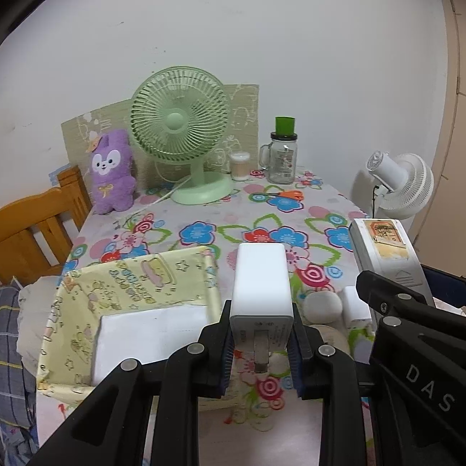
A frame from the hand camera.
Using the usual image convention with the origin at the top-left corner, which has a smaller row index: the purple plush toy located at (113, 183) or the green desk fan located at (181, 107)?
the green desk fan
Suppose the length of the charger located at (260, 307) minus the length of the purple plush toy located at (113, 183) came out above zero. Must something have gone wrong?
yes
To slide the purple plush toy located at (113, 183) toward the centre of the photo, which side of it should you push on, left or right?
left
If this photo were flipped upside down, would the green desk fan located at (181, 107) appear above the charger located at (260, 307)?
no
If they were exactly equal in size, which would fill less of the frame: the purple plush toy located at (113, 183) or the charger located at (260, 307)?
the purple plush toy
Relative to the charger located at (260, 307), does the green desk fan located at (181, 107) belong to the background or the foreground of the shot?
the background
